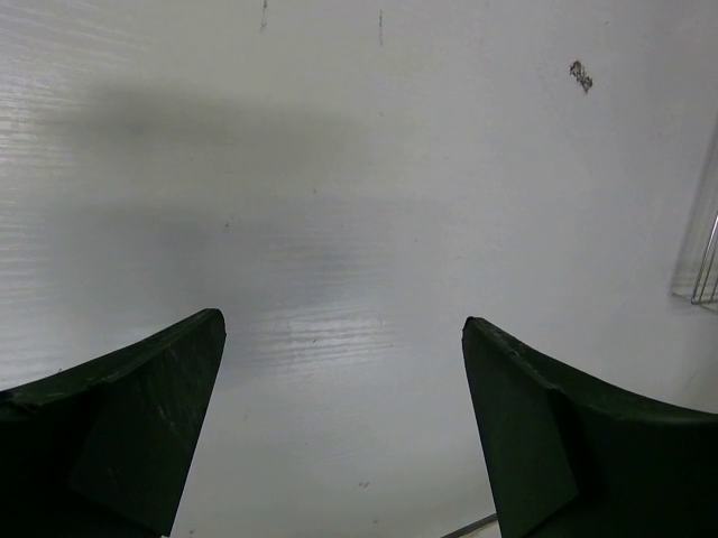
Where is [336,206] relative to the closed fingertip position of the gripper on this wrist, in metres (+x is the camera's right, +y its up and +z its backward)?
(-0.007, 0.054, -0.099)

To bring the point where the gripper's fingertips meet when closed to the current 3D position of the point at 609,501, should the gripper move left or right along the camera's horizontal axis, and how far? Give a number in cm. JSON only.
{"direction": "right", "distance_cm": 4.3}

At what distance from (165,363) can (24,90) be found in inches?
5.47

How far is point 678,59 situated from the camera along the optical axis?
373 millimetres

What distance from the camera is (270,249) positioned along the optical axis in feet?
0.773

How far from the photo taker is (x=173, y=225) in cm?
20.8

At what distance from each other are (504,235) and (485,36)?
0.436ft

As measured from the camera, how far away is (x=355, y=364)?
28.3cm

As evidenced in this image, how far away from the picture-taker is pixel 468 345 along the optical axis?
14.3cm

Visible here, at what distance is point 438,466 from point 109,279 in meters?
0.279

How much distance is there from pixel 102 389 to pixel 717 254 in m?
0.619

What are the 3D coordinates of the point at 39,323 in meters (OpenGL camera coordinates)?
(-0.140, -0.022, -0.191)

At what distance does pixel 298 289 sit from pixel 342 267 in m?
0.030

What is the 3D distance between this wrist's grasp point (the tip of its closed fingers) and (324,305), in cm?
11.2

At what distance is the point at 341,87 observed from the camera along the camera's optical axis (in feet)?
0.762

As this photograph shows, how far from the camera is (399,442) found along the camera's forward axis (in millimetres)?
322

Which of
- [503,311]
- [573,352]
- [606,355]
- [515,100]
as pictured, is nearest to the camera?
[515,100]

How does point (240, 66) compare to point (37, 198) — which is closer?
point (37, 198)

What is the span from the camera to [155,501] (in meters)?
0.102

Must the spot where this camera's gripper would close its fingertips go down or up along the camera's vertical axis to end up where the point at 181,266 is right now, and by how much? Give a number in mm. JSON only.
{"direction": "up", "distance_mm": 20}

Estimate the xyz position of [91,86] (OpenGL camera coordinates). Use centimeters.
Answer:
(-11.0, 7.6, -17.9)

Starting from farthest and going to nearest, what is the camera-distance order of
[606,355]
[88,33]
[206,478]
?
[606,355]
[206,478]
[88,33]

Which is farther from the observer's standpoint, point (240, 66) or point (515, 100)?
point (515, 100)

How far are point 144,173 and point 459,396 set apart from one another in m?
0.267

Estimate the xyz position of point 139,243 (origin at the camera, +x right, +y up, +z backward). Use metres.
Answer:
(-0.102, 0.014, -0.203)

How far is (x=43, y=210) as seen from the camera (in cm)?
18.1

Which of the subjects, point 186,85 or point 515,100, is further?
point 515,100
